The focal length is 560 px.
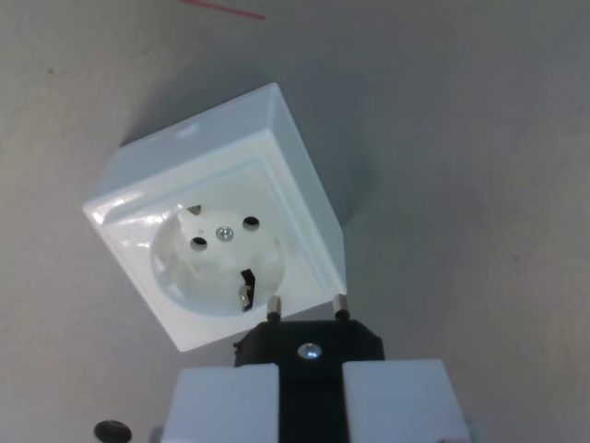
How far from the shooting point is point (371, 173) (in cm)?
20.9

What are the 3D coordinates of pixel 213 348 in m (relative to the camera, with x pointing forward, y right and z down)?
(0.253, -0.033, 0.050)

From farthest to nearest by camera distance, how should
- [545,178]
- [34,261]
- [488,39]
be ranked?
[34,261], [545,178], [488,39]

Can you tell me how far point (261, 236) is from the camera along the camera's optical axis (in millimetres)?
184

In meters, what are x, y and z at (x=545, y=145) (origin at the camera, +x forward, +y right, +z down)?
(0.202, 0.090, -0.031)

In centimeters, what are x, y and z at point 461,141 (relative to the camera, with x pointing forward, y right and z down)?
(20.2, 6.1, -3.3)

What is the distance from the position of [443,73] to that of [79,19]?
120mm

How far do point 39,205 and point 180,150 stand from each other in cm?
8.2

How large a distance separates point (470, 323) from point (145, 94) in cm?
15.9

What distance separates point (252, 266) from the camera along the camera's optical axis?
0.190 m

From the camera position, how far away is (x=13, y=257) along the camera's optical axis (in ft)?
0.762

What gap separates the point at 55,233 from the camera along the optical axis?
22.7 cm

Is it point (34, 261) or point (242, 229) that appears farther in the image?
point (34, 261)

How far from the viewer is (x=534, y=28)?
18.2 centimetres

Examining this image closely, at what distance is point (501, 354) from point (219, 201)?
6.22 inches

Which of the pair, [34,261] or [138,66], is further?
[34,261]

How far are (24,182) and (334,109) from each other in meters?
0.118

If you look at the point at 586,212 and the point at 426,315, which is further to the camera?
the point at 426,315

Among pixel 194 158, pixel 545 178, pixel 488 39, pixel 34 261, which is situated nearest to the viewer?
pixel 194 158

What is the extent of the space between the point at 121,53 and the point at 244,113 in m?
0.052

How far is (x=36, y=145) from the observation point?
0.209 m

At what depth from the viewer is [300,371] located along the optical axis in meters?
0.112

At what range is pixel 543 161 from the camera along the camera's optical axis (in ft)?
0.672
